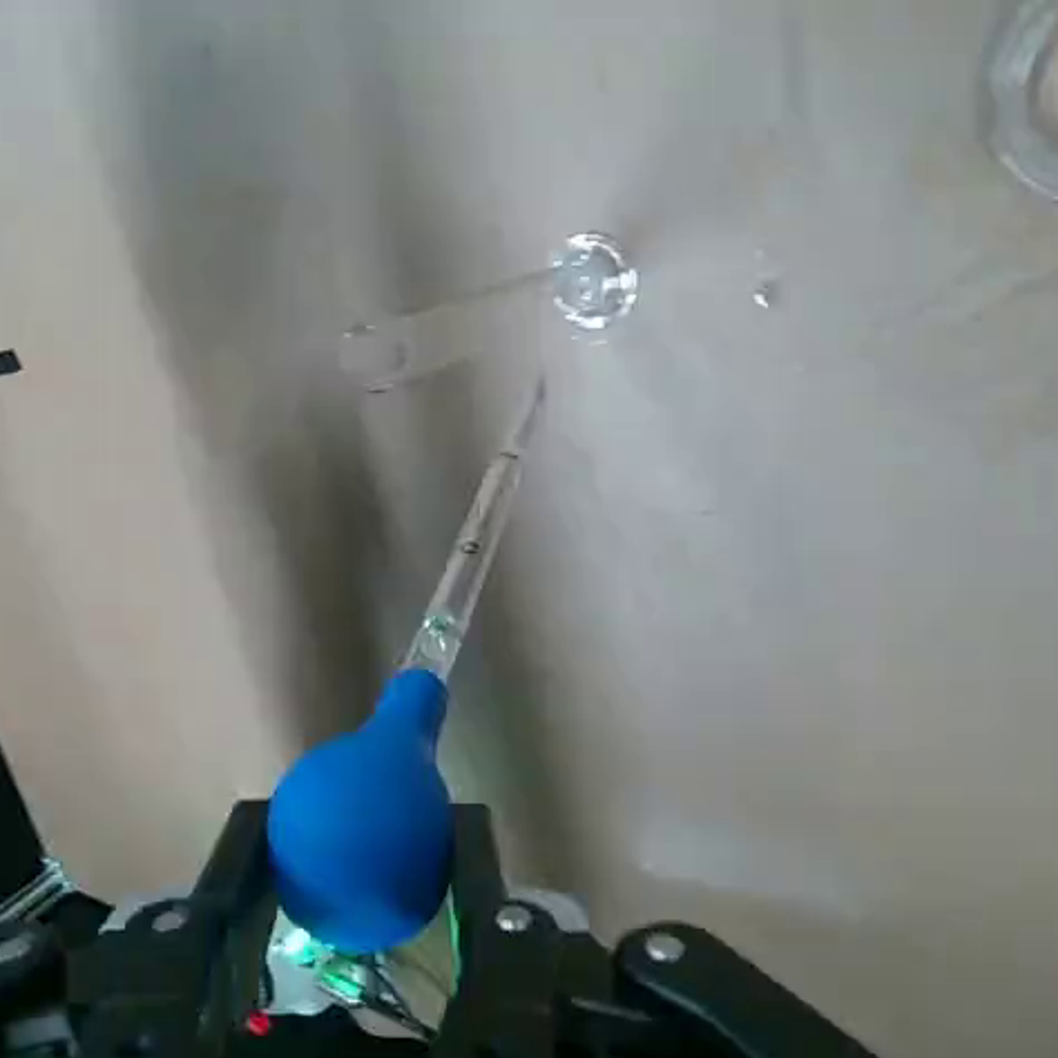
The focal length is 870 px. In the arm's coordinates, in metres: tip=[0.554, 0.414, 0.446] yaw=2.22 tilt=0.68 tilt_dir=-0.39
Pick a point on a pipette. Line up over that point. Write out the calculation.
Pipette: pixel (460, 574)
Going straight down, the gripper lands at: (846, 359)
Offset right in the picture ≈ -0.037 m
Offset up in the picture ≈ 0.004 m
Picture right, in the arm's axes = (cos(yaw), sin(yaw)) = (cos(2.22), sin(2.22)) = (-0.605, 0.797)
Picture up, in the arm's axes = (-sin(yaw), cos(yaw)) = (-0.797, -0.605)
Move = offset right * picture right + offset up * picture up = -0.037 * (-0.605, 0.797) + 0.004 * (-0.797, -0.605) = (0.019, -0.032) m
New position = tip + move = (0.554, 0.414) + (0.019, -0.032) = (0.573, 0.382) m
Distance to move = sqrt(0.019^2 + (-0.032)^2) = 0.037 m
Lined up to begin with (within 0.02 m)? 0.037 >= 0.02, so no
